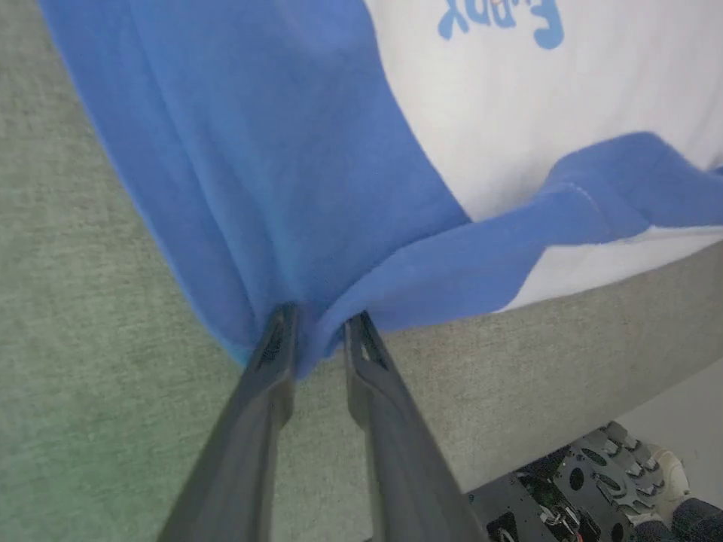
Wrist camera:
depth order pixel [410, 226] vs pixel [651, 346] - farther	pixel [651, 346]
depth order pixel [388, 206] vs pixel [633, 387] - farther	pixel [633, 387]
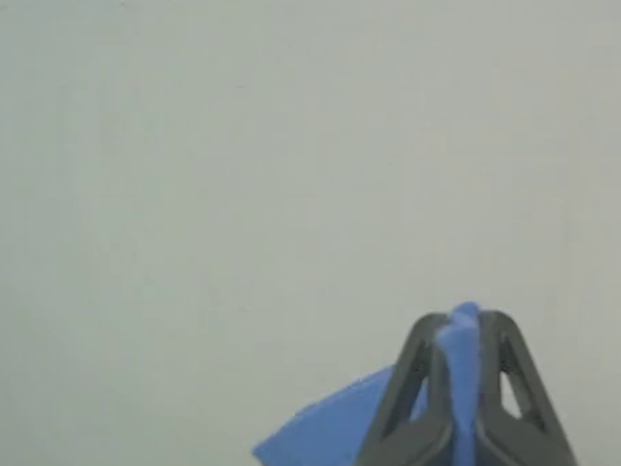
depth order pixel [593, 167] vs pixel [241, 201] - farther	pixel [241, 201]
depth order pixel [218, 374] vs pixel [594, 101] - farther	pixel [218, 374]
